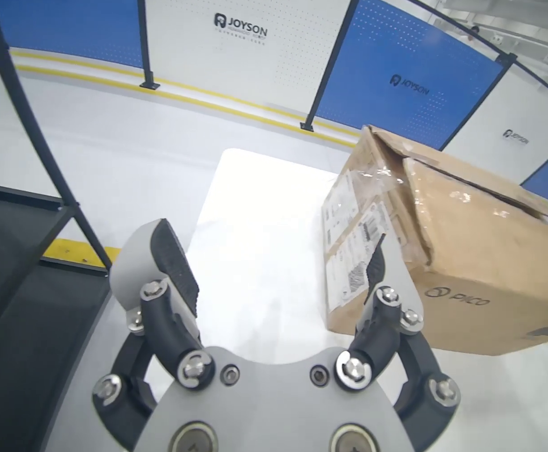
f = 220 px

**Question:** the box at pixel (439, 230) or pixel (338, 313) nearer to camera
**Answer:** The box at pixel (439, 230) is nearer the lens.

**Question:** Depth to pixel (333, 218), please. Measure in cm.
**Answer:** Looks like 33.9 cm.

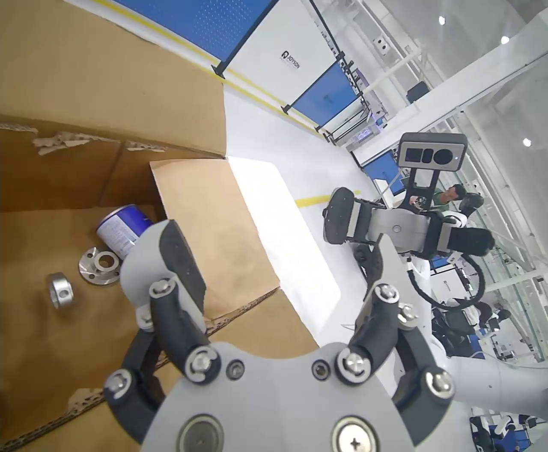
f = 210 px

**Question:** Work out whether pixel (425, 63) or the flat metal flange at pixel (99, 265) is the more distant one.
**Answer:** Pixel (425, 63).

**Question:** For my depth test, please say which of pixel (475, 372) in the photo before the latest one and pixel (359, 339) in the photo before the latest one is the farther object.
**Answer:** Probably pixel (475, 372) in the photo before the latest one.

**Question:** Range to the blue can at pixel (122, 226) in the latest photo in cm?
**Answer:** It's about 27.4 cm away.

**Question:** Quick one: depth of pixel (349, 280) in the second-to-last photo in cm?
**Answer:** Roughly 23.7 cm.

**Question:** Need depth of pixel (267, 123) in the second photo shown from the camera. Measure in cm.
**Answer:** Estimated at 267.3 cm.

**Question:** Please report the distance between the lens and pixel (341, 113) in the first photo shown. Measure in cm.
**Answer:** The camera is 201.6 cm from pixel (341, 113) in the first photo shown.

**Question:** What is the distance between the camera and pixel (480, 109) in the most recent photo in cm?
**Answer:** I'd say 443.0 cm.

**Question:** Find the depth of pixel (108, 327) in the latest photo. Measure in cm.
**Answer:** It's roughly 25.5 cm from the lens.

